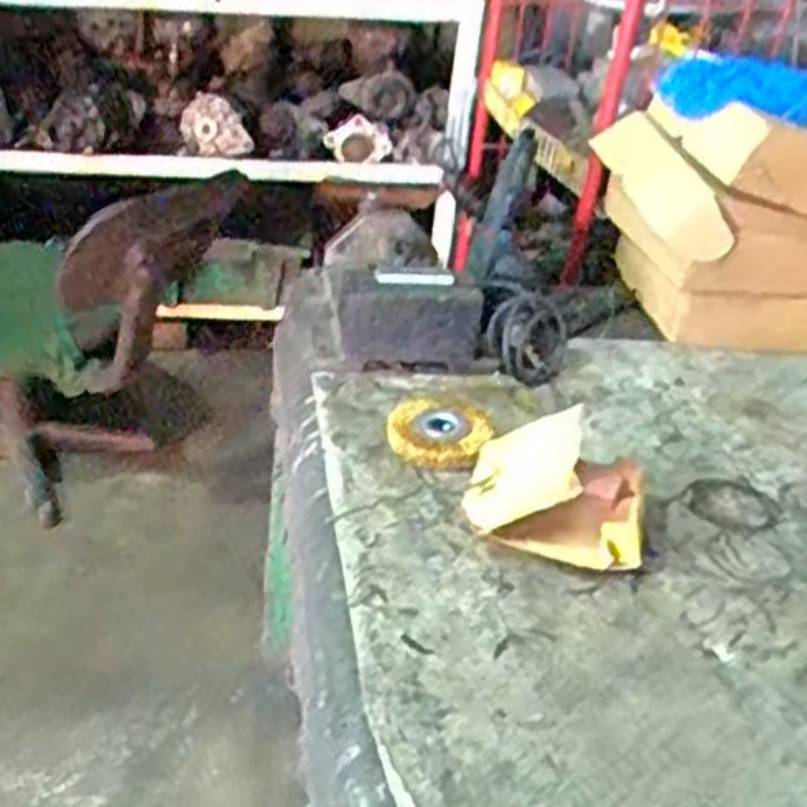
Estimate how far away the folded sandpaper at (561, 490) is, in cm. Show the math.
Edge pixels: (461, 499), (645, 499)
Actual size parallel to the image plane ≈ 15.8 cm
Size in pixels = 645 − 461 = 184 px
Focal length ≈ 1000 px
Depth = focal length × actual size / size in pixels = 1000 × 15.8 / 184 = 85.9 cm
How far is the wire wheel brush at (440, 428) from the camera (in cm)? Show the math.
Edge pixels: (386, 418), (495, 435)
Actual size parallel to the image plane ≈ 10.8 cm
Size in pixels = √((495 − 386)² + (435 − 418)²) = 110 px
Depth = focal length × actual size / size in pixels = 1000 × 10.8 / 110 = 98.2 cm
